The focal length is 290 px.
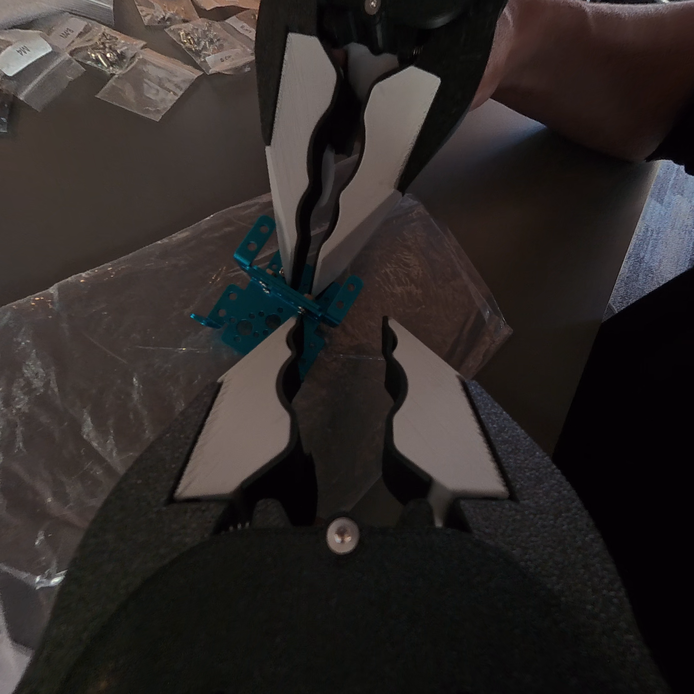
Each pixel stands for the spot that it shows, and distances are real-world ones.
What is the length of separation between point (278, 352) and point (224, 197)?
0.131m

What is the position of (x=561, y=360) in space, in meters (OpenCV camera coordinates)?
(0.149, 0.010, 0.203)

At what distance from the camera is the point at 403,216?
8.25 inches

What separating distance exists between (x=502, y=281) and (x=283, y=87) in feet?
0.584

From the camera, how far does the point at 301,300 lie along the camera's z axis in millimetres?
138

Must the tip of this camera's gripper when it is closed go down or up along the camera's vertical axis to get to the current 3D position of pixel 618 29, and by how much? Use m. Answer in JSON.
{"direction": "up", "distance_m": 0.212}

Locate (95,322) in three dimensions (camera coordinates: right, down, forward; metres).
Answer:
(-0.122, -0.012, 0.142)

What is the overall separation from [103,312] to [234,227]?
8.2 cm

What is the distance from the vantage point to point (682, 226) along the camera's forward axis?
1680mm

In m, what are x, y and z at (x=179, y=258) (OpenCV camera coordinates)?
(-0.093, -0.049, 0.162)

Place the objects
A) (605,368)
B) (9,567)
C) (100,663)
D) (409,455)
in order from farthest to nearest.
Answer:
(605,368)
(9,567)
(409,455)
(100,663)

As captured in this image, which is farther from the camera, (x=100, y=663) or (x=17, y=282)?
(x=17, y=282)

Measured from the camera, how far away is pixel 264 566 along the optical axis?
4.8 centimetres

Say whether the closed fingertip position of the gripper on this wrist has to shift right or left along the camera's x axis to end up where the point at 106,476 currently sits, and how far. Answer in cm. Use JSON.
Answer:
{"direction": "left", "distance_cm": 10.3}

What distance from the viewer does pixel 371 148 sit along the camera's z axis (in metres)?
0.121

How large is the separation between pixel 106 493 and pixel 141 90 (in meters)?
0.241

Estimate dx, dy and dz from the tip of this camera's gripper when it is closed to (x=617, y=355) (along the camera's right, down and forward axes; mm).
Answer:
(185, 20, 47)

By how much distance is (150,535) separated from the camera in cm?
5.5

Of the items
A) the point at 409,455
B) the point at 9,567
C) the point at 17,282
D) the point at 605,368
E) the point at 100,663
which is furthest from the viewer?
the point at 605,368

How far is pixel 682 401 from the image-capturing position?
154 millimetres

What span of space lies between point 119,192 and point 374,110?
14.9 cm

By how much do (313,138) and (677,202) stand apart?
270.6cm

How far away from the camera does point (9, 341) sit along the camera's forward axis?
0.429 feet

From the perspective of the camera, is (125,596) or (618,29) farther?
(618,29)

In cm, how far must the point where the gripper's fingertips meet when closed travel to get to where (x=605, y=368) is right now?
18.6

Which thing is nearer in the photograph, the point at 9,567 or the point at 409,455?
the point at 409,455

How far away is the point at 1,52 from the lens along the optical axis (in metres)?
0.164
